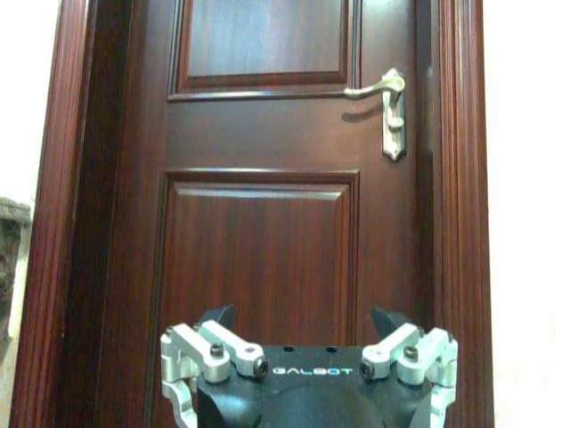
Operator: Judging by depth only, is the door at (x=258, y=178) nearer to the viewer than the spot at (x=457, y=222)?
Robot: no
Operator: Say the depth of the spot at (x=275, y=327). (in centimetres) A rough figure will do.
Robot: Its depth is about 59 centimetres.
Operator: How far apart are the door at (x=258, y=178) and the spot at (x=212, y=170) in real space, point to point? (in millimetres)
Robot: Straight line: 108 millimetres.
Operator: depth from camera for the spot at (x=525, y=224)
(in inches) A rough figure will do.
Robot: The spot at (x=525, y=224) sits about 18 inches away.
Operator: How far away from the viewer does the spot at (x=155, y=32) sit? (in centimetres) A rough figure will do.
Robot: Around 71 centimetres.
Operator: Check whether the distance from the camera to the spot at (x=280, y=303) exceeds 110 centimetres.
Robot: no
